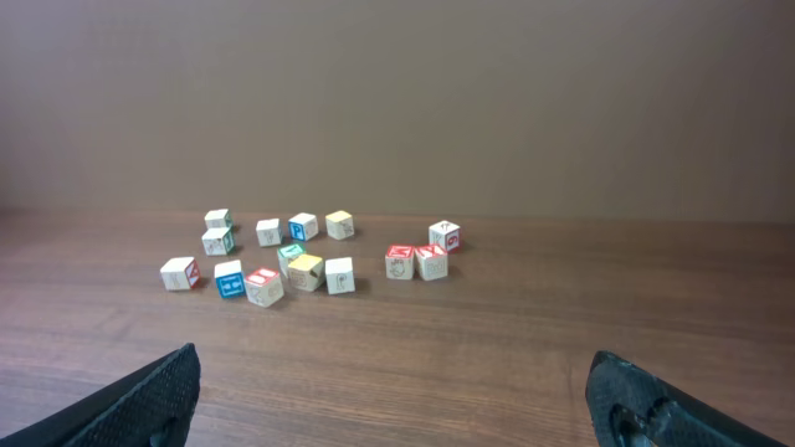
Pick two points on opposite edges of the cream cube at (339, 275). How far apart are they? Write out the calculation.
True size ≈ 3.8 cm
Edge pixels: (337, 258), (341, 291)
Apparent size = √((341 − 337)² + (291 − 258)²) = 33 px
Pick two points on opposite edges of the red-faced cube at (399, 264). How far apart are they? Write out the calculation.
True size ≈ 3.9 cm
Edge pixels: (399, 245), (399, 278)
Apparent size = 278 − 245 = 33 px
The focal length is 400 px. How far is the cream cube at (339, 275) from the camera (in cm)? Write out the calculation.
Depth = focal length × true size ÷ apparent size = 400 × 3.8 ÷ 33 = 46.1 cm
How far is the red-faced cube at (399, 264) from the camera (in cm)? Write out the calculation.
Depth = focal length × true size ÷ apparent size = 400 × 3.9 ÷ 33 = 47.3 cm
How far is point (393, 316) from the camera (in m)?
0.415
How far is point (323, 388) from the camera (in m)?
0.334
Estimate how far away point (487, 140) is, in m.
0.578
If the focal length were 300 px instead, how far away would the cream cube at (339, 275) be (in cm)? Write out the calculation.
Depth = focal length × true size ÷ apparent size = 300 × 3.8 ÷ 33 = 34.5 cm
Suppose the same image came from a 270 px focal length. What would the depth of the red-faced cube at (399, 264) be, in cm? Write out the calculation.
Depth = focal length × true size ÷ apparent size = 270 × 3.9 ÷ 33 = 31.9 cm
